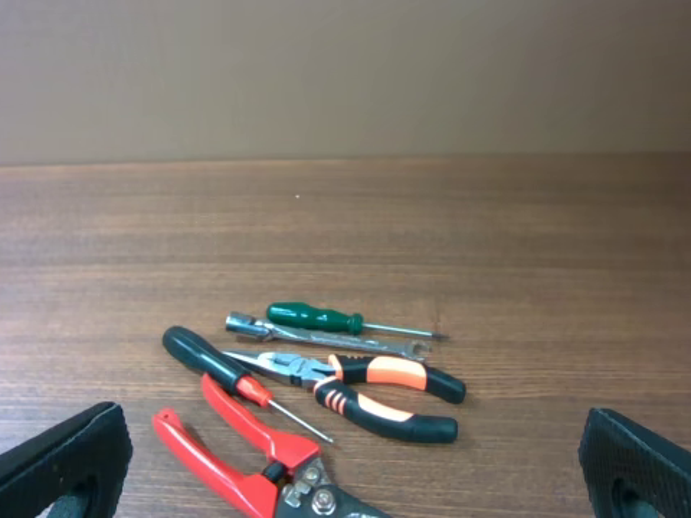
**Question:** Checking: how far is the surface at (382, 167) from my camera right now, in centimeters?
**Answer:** 58.4 centimeters

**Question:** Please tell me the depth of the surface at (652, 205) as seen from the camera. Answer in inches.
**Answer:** 19.3 inches

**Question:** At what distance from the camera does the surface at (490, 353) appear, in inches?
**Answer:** 13.0 inches

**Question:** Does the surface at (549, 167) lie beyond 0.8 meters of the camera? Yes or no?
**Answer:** no

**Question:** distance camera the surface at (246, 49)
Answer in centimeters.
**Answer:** 53.9 centimeters

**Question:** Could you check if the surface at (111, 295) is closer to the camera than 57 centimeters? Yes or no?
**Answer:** yes

